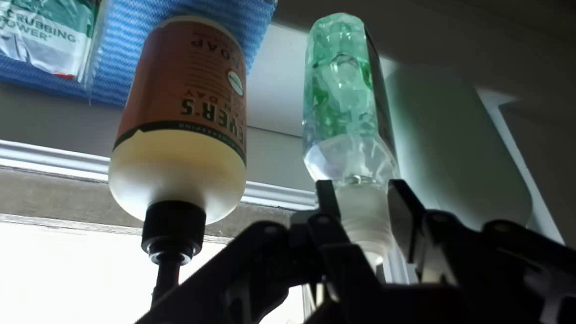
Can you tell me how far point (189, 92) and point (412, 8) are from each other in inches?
9.38

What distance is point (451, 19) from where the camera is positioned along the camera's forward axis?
347mm

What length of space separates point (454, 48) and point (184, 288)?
0.307 metres

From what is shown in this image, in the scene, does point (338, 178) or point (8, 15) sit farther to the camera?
point (8, 15)

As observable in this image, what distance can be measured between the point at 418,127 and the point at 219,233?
230 millimetres

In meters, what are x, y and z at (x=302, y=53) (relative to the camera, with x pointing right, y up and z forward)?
(0.010, 0.079, 0.261)

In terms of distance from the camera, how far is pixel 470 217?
0.197m

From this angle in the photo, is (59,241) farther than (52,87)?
Yes

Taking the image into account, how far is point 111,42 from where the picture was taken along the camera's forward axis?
238 millimetres

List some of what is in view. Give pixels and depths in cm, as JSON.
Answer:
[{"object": "white cap", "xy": [364, 215], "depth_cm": 16.2}]

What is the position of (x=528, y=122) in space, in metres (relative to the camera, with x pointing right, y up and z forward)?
(0.211, 0.034, 0.311)

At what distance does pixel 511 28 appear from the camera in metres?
0.395

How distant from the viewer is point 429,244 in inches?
4.58

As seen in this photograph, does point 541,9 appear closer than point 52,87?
No

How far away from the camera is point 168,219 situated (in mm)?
163

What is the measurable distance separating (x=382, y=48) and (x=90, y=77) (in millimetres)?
204

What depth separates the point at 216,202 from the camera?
0.591 ft

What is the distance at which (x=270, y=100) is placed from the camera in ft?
0.981
